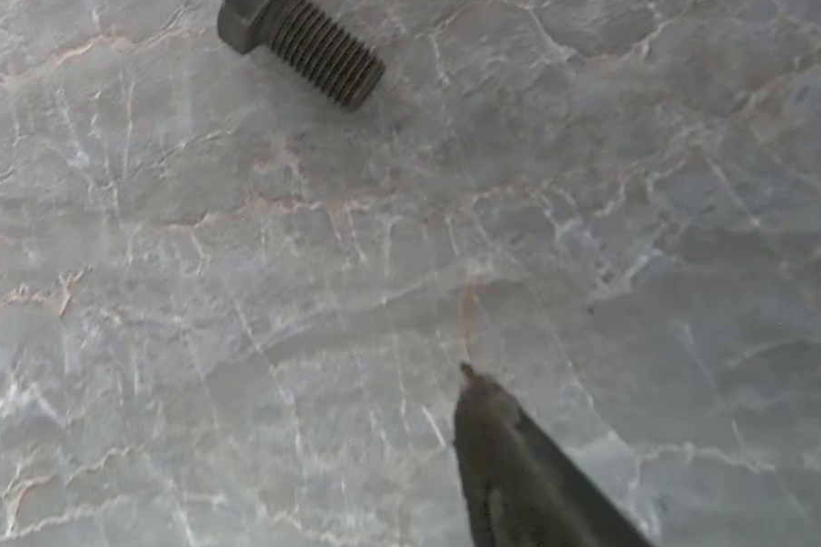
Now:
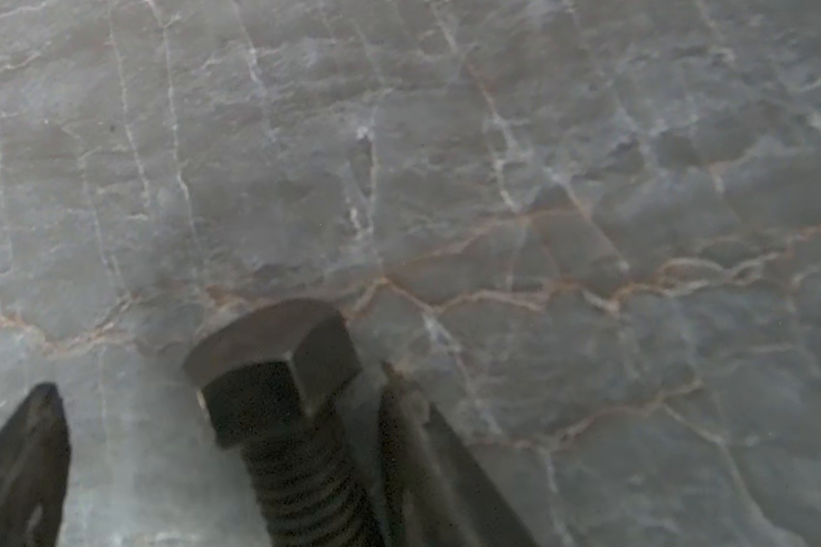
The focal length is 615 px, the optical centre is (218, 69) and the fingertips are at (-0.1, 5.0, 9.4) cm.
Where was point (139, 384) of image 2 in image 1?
[191, 55]
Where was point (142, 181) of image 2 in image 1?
out of view
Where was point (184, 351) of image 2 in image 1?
[218, 29]
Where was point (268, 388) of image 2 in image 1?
out of view
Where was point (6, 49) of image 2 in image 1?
out of view
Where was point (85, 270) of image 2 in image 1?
out of view
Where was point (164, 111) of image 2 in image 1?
out of view
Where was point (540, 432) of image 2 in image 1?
[429, 26]
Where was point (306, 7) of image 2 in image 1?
out of view
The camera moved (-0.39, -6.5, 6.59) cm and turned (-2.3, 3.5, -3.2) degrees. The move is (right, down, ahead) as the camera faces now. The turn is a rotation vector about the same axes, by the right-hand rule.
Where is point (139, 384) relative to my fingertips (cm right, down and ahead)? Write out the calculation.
In image 1: (191, 55)
Lens distortion: small
With the camera's turn undone = (191, 55) rotated by (2.3, -3.5, 3.2) degrees = (155, 28)
Parallax in y = 28 - 384 = -356 px
Pixels from centre = 28 - 69 = -41 px
Depth = (focal length * move down - pixels from centre * move ahead) / parallax = (615 * (-6.5) - (-41) * 6.59) / (-356) = (-3997.5 - (-270.19)) / (-356) = -3727.31 / (-356) = 10.5 cm
Right of the camera: about -1.4 cm
Down from the camera: about 5.1 cm
From the fingertips = (right, down, depth) - fingertips = (-1.4, 5.1, 10.5) - (-0.1, 5.0, 9.4) = (-1.3, 0.1, 1.1) cm
Would the fingertips close on that exact spot? maybe
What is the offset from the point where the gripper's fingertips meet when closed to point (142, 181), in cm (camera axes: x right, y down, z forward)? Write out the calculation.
In image 1: out of view, so can't triangulate
Depth by eye: about 11.7 cm
Right of the camera = (x - centre x) * depth / focal length = (142 - 218) * 11.7 / 615 = -1.4 cm
Down from the camera = (y - centre y) * depth / focal length = (181 - 69) * 11.7 / 615 = 2.1 cm
From the fingertips = (right, down, depth) - fingertips = (-1.4, 2.1, 11.7) - (-0.1, 5.0, 9.4) = (-1.3, -2.9, 2.3) cm
Would the fingertips close on that exact spot? no
